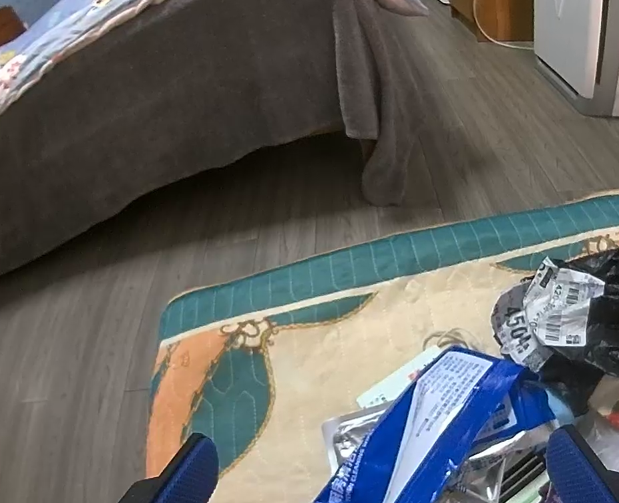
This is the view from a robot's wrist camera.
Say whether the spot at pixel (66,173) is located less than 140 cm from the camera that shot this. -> yep
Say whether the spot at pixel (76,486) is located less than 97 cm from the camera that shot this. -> yep
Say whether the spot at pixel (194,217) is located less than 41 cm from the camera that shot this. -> nope
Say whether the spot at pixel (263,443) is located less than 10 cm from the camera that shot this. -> nope
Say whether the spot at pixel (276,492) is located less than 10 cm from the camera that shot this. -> nope
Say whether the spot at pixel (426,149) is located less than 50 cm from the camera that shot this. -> nope
